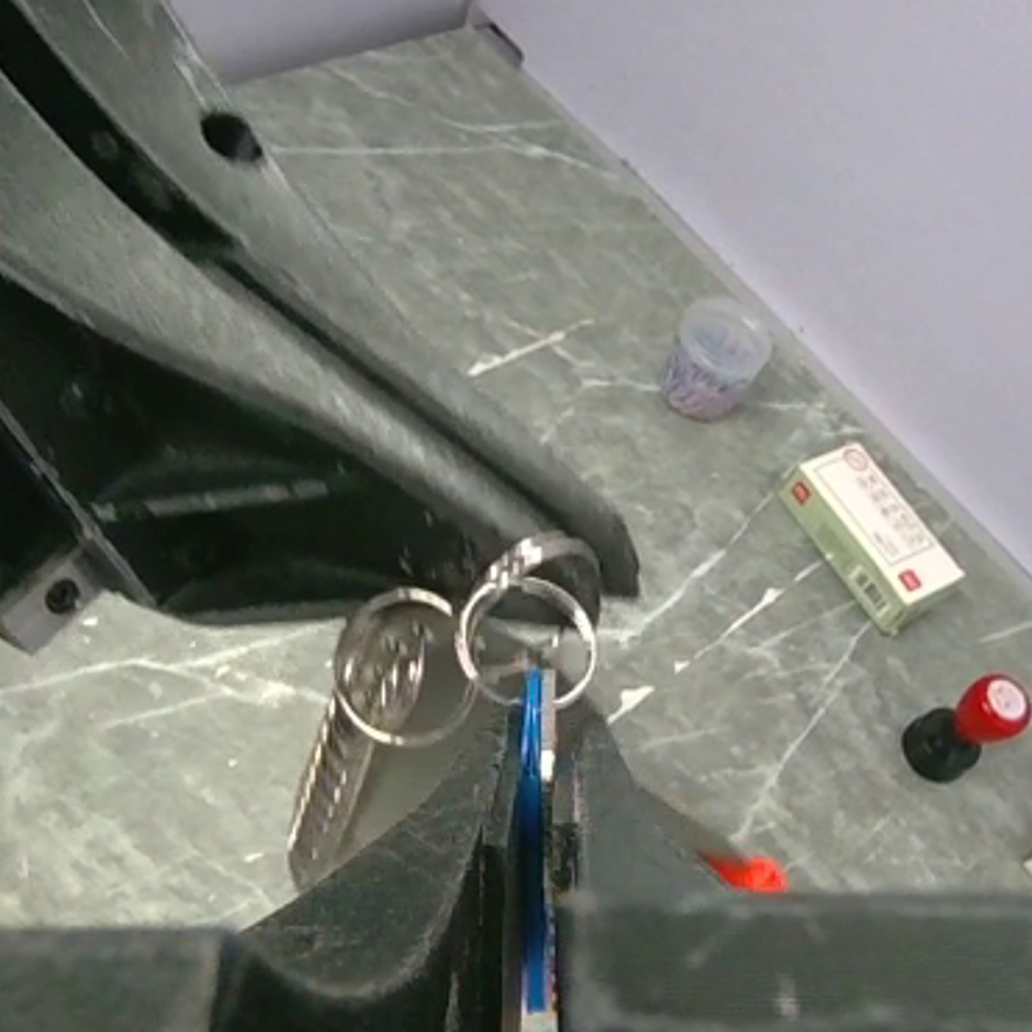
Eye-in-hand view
Operator: If something struck the small box at (849, 509) on its left as seen in the photo, would the small box at (849, 509) move toward the edge or the middle of the frame? Return JSON.
Robot: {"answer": "the edge"}
Operator: To reach the small cup at (721, 355) from the image centre, should the gripper move away from or towards the image's left edge? Return JSON.
Robot: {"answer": "away from"}
Operator: Tapping the small box at (849, 509) on its right edge sends it which way, toward the centre or away from the centre of the image? Return JSON.
Robot: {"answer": "toward the centre"}
